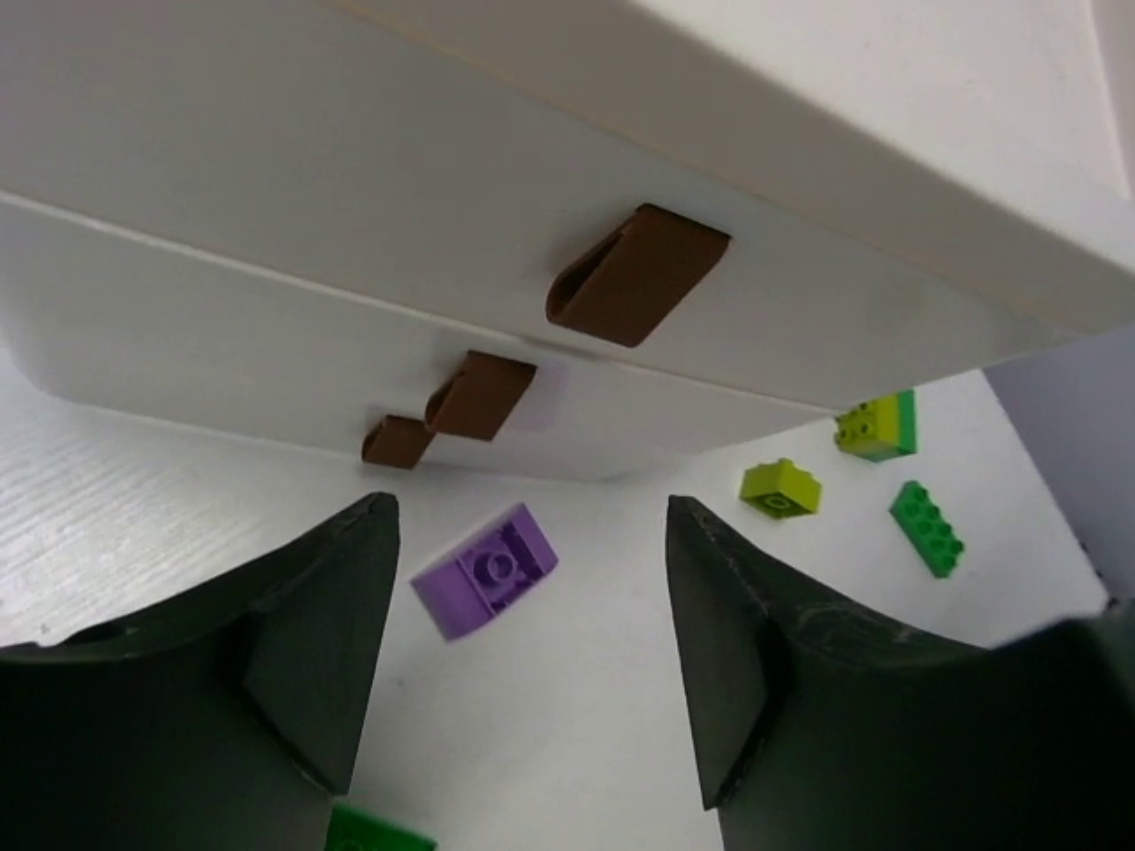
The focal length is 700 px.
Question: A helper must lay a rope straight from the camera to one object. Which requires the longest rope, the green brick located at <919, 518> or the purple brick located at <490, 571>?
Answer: the green brick

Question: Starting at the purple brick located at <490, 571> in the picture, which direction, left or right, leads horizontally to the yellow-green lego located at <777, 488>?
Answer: right

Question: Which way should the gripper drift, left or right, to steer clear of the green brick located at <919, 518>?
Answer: left

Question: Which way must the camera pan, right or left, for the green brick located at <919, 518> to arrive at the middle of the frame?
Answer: right

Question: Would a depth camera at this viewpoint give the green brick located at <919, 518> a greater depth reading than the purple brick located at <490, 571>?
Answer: yes

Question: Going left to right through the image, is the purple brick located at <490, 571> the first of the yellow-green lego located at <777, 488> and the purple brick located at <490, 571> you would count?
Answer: yes

